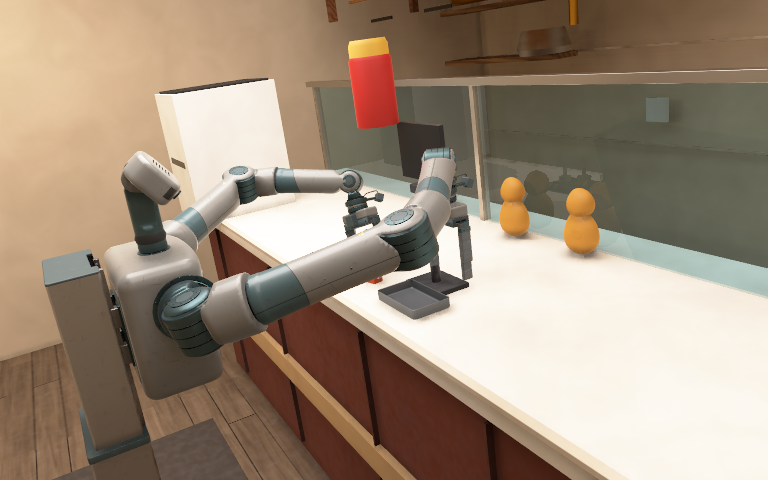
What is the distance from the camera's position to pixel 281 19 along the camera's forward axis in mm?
4618

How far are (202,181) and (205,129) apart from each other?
0.238 metres

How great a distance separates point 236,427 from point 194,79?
2.505m

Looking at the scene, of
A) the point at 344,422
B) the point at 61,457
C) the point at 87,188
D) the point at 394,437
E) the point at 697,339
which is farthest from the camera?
the point at 87,188

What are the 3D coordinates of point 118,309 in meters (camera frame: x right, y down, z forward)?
(-0.546, 0.143, 1.305)

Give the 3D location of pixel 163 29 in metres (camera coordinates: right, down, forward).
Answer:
(-1.475, -1.408, 4.247)

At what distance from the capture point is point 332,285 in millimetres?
1165

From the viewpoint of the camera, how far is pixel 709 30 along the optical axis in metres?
3.699

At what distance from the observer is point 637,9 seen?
160.62 inches

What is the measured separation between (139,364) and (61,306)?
0.187m

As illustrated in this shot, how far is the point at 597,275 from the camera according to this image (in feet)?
5.875

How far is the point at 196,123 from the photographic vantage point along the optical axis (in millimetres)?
2864

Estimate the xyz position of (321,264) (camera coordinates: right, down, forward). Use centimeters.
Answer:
(-11.4, 4.5, 116.0)

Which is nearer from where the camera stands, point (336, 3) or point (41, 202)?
point (41, 202)

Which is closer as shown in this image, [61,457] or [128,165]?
[128,165]

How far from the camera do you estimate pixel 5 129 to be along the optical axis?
12.876 feet

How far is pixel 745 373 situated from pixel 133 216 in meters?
1.272

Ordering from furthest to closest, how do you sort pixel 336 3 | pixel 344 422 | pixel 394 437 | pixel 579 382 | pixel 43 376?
pixel 336 3, pixel 43 376, pixel 344 422, pixel 394 437, pixel 579 382

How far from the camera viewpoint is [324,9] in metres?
4.759

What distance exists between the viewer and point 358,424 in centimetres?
209.1

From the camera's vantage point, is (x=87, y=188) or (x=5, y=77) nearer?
(x=5, y=77)

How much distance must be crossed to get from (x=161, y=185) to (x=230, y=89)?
5.718ft

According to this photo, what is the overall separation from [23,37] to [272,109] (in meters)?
1.973
